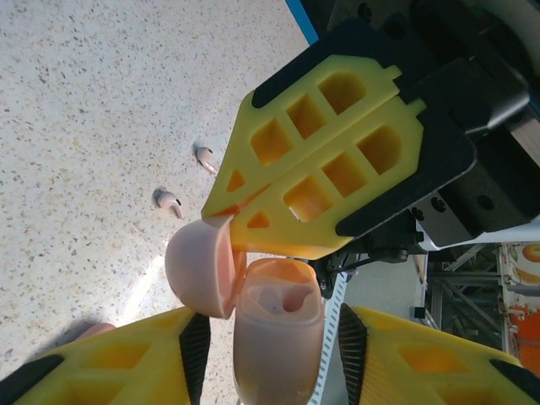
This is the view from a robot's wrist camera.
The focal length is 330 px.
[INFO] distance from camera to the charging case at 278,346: 73 mm
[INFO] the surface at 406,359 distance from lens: 69 mm
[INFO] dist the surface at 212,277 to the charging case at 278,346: 22 mm
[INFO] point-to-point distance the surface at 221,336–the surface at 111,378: 301 mm
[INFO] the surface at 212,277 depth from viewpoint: 76 mm
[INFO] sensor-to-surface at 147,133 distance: 300 mm
